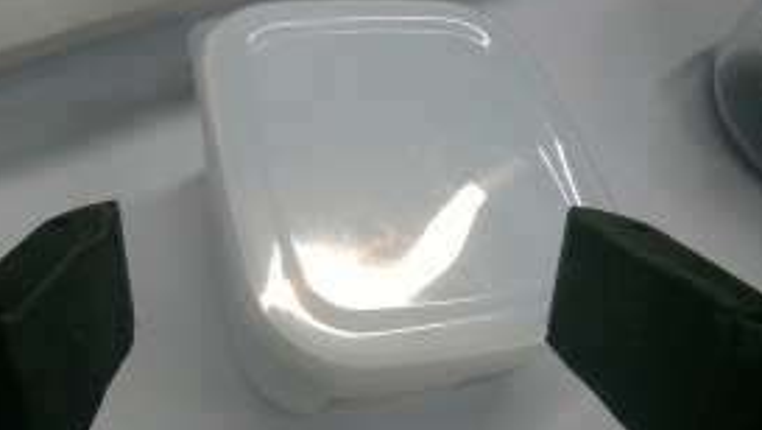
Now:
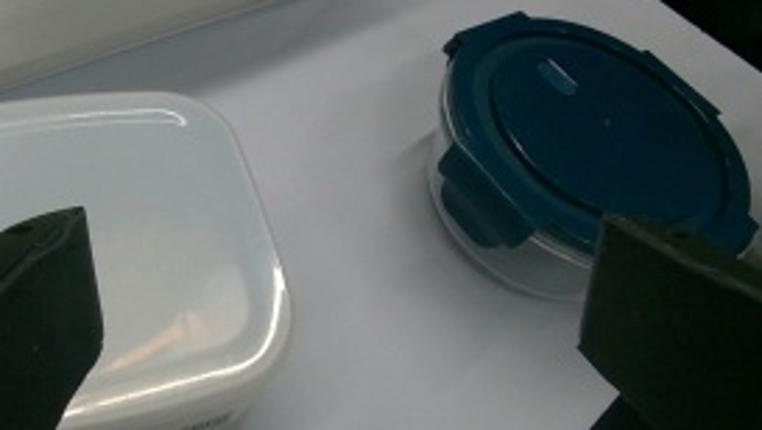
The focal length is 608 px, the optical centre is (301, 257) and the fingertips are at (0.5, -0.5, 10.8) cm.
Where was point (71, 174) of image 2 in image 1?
[366, 82]
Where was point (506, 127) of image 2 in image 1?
out of view
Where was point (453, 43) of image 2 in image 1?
out of view
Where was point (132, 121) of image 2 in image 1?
[416, 29]
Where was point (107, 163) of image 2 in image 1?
[399, 72]
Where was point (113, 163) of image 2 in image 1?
[405, 73]
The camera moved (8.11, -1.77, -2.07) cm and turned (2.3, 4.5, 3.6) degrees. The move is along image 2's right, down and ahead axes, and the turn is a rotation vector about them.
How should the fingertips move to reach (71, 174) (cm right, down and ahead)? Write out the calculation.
Match in image 1: (366, 82)
Lens distortion: small
With the camera's turn undone = (366, 82) rotated by (-2.3, -4.5, -3.6) degrees = (307, 107)
Parallax in x = 307 - 71 = 236 px
Pixels from centre = 307 - 301 = 6 px
Depth = (focal length · move right - pixels from centre · move ahead) / parallax = (608 · 8.11 - 6 · (-2.07)) / 236 = (4930.88 - (-12.42)) / 236 = 4943.3 / 236 = 20.9 cm
Right of the camera = (x - centre x) · depth / focal length = (71 - 301) · 20.9 / 608 = -7.9 cm
Down from the camera = (y - centre y) · depth / focal length = (174 - 257) · 20.9 / 608 = -2.9 cm
From the fingertips = (right, down, depth) - fingertips = (-7.9, -2.9, 20.9) - (0.5, -0.5, 10.8) = (-8.4, -2.4, 10.1) cm
Between the fingers? no
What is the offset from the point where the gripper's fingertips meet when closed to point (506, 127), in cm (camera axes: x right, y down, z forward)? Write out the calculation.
Match in image 1: out of view, so can't triangulate
Estimated depth ≈ 25.9 cm
Right of the camera = (x - centre x) · depth / focal length = (506 - 301) · 25.9 / 608 = 8.7 cm
Down from the camera = (y - centre y) · depth / focal length = (127 - 257) · 25.9 / 608 = -5.5 cm
From the fingertips = (right, down, depth) - fingertips = (8.7, -5.5, 25.9) - (0.5, -0.5, 10.8) = (8.2, -5.0, 15.1) cm
Between the fingers? no
